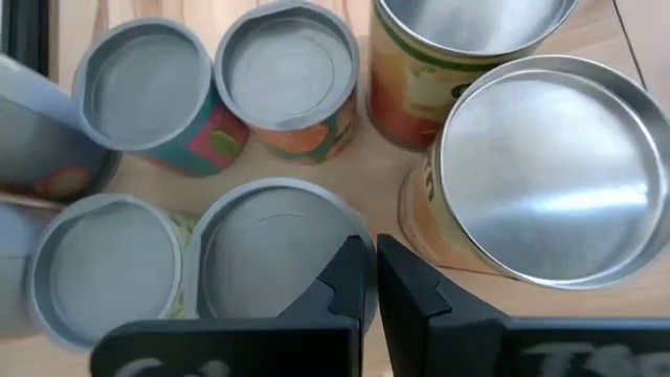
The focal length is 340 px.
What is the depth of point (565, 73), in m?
0.10
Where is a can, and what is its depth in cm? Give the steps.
Position in the image: (287, 62)
Opposite edges: (247, 125), (348, 29)
Size in the image = √((348 − 247)² + (125 − 29)²) = 139 px
Real size ≈ 6.2 cm
Distance = focal length × real size ÷ size in the image = 340 × 6.2 ÷ 139 = 15.2 cm
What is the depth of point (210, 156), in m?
0.18
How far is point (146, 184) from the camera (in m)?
0.20
